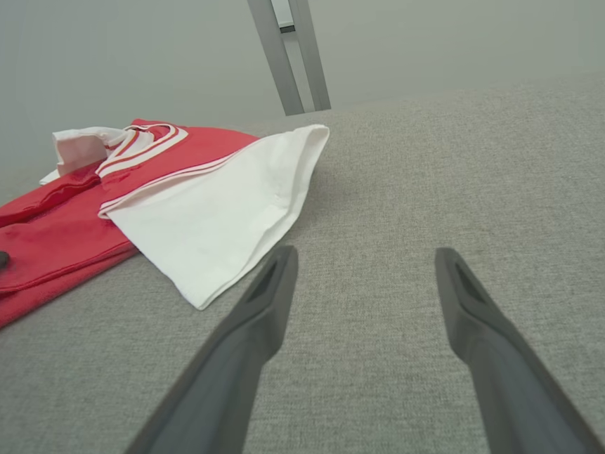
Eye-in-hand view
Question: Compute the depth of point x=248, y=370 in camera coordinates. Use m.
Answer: It's roughly 0.074m from the lens.

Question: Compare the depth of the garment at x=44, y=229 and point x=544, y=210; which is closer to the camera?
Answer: Point x=544, y=210 is closer.

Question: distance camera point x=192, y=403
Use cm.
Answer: Roughly 6.4cm.

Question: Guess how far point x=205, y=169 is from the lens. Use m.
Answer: About 0.276m.

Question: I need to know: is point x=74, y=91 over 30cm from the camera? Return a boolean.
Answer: True

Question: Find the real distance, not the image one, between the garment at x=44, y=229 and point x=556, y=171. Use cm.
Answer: Best guess: 35.9cm.

